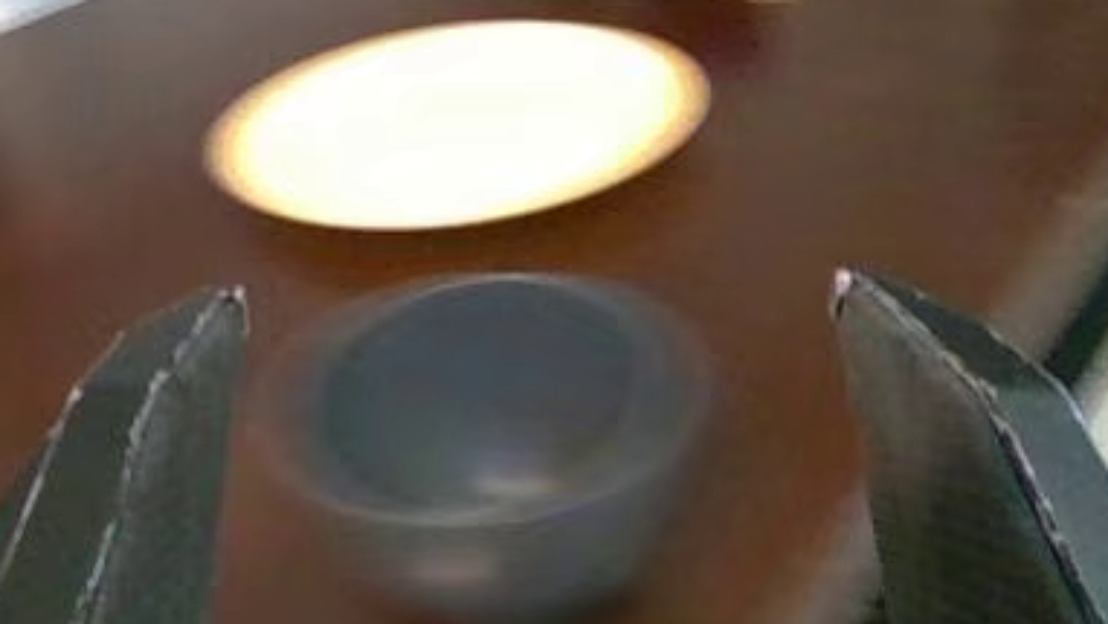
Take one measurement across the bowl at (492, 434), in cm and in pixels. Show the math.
Real span: about 9.4 cm
Edge pixels: (310, 352), (666, 514)
Apparent span = sqrt((666 - 310)^2 + (514 - 352)^2) = 391 px
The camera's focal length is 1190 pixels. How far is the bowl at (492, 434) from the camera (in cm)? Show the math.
Depth = focal length * real span / apparent span = 1190 * 9.4 / 391 = 28.6 cm
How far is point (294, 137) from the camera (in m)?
0.544
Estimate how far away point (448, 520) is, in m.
0.246
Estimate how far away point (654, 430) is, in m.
0.264
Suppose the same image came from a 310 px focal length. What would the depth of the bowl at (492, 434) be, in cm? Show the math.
Depth = focal length * real span / apparent span = 310 * 9.4 / 391 = 7.5 cm
